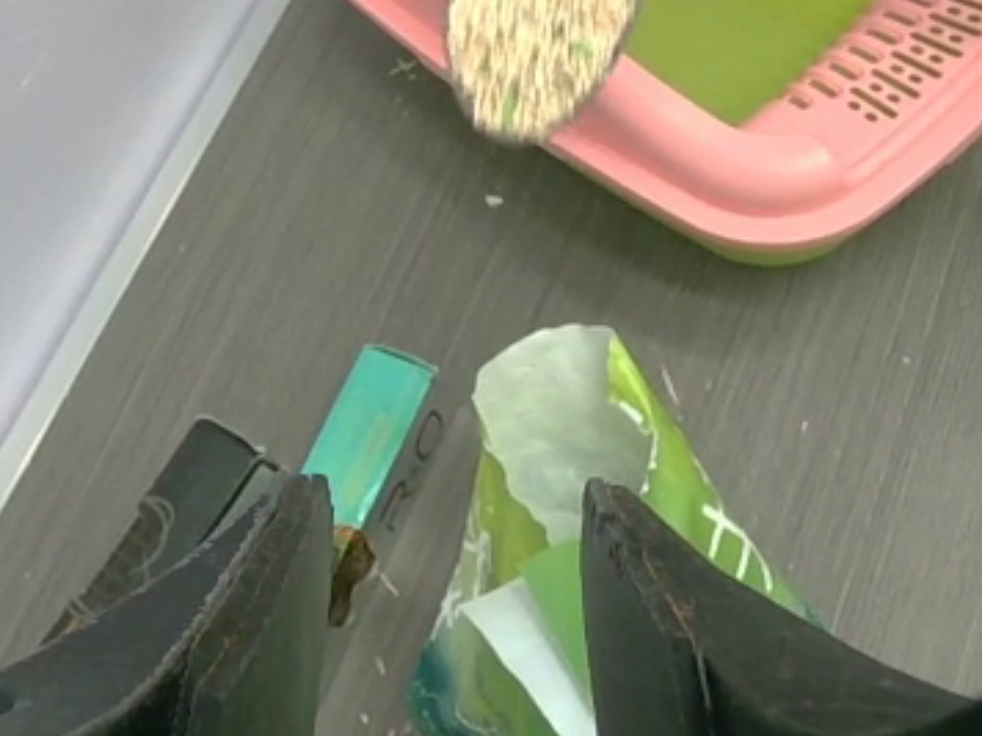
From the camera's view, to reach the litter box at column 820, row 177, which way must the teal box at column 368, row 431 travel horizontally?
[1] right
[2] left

1

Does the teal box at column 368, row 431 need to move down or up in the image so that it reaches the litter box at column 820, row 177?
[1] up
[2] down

1

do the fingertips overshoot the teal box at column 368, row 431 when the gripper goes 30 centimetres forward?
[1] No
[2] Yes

2

